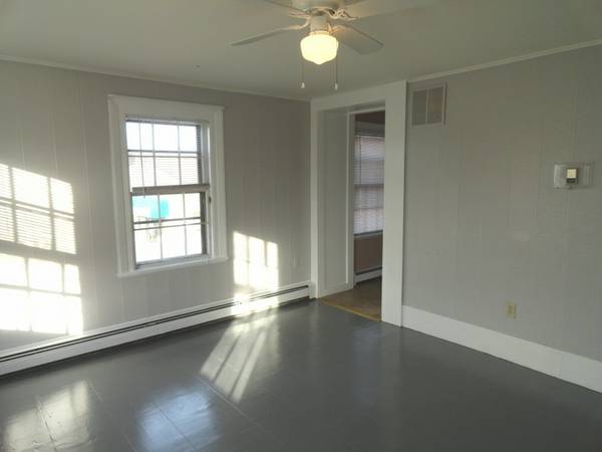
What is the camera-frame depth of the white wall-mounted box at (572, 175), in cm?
284.6
